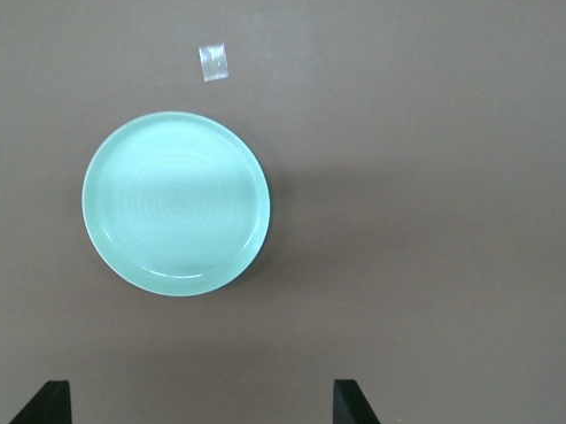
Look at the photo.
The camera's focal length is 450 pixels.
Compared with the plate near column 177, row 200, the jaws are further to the right in the image.
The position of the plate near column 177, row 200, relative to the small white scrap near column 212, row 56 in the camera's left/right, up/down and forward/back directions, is 3.7 centimetres to the left, 13.2 centimetres down and 3.4 centimetres forward.
